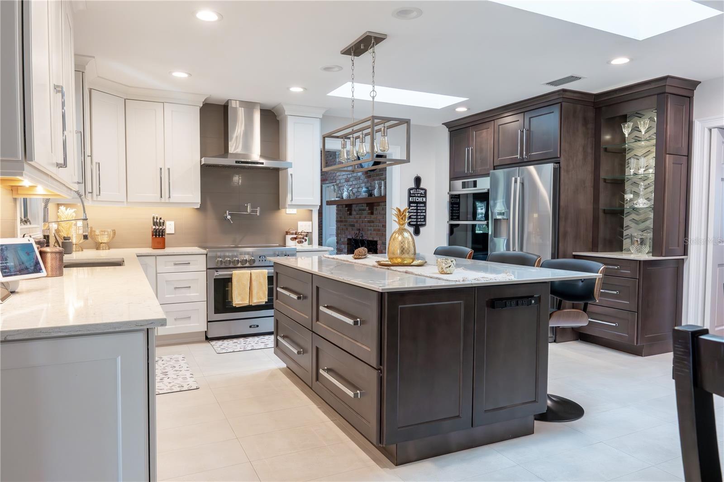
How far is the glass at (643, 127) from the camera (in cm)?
494.8
